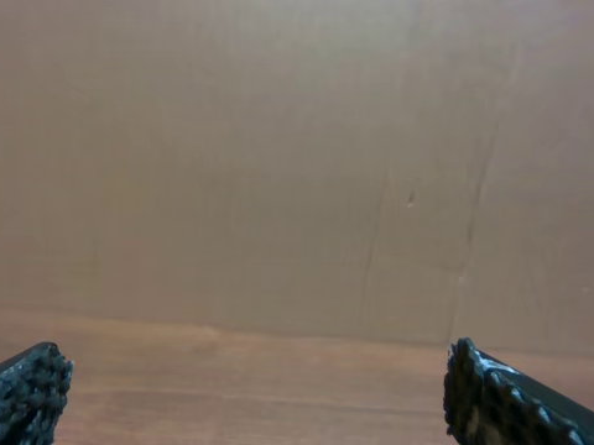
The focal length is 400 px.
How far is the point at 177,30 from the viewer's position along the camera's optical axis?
53.0 centimetres

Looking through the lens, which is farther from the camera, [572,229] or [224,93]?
[572,229]

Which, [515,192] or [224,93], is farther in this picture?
[515,192]

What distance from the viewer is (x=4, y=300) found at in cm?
60.5

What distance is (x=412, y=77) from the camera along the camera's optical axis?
1.869 ft

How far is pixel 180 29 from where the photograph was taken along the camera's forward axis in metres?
0.53

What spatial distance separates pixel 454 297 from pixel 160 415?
18.41 inches

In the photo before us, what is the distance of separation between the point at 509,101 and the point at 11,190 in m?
0.73

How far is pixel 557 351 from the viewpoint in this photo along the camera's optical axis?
27.24 inches

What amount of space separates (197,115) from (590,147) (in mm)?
569

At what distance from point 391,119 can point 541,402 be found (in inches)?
21.53

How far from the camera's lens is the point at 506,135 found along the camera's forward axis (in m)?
0.60

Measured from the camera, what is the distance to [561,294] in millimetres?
669

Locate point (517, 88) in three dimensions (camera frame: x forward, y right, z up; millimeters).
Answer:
(585, 306, 187)

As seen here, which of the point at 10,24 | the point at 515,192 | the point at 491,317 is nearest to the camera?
the point at 10,24

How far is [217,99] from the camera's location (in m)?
0.56

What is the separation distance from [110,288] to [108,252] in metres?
0.06

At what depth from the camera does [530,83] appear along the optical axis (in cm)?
58.5

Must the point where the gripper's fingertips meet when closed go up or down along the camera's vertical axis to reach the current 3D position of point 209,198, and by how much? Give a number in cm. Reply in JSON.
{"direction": "up", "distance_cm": 7.0}

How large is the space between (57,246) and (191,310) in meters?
0.23

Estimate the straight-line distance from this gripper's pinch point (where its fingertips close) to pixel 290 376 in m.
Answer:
0.47

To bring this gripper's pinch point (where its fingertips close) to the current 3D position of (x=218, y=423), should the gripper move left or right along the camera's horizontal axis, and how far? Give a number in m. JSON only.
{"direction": "left", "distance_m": 0.078}

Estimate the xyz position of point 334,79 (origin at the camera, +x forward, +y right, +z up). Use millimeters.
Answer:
(562, 51, 198)

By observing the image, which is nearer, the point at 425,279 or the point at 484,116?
the point at 484,116

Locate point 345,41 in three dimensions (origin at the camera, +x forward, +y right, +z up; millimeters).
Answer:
(551, 65, 246)

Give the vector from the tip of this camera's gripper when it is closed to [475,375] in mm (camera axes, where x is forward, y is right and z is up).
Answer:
(-4, 48, 1)

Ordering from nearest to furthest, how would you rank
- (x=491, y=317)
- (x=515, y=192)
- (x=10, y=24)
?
(x=10, y=24) < (x=515, y=192) < (x=491, y=317)
